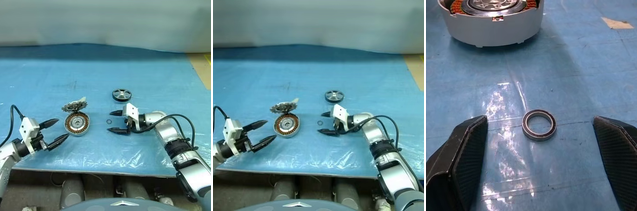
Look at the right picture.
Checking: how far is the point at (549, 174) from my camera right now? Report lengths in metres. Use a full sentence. Relative to the camera, the point at (549, 174) sits at a depth of 0.088 metres.
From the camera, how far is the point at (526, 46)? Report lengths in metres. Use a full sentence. In camera coordinates, the point at (526, 46) has a depth of 0.152 metres.
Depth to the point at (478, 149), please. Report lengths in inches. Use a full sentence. In camera coordinates, the point at (478, 149) has a depth of 3.3 inches.
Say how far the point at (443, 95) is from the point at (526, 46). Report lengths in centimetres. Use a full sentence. Taking depth into account, the point at (443, 95) and the point at (526, 46) are 8.0 centimetres apart.
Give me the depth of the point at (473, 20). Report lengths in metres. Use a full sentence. The z-distance from the camera to the point at (473, 20) is 0.128 metres.
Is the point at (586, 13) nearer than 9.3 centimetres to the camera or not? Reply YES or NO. NO
